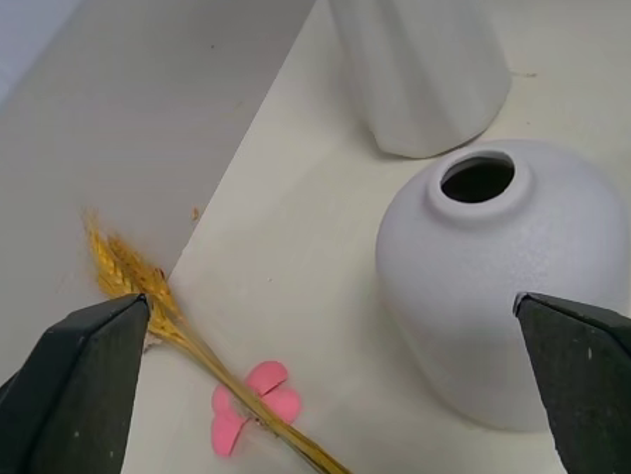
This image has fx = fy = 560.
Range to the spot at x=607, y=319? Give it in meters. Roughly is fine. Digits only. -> 0.08
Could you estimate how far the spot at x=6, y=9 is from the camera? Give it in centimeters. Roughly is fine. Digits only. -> 62
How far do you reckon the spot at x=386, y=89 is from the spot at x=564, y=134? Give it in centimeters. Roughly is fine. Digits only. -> 9
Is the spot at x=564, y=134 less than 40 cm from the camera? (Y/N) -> Y
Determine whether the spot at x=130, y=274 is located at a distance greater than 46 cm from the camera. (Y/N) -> N
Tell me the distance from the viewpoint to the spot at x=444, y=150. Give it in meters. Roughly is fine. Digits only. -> 0.29
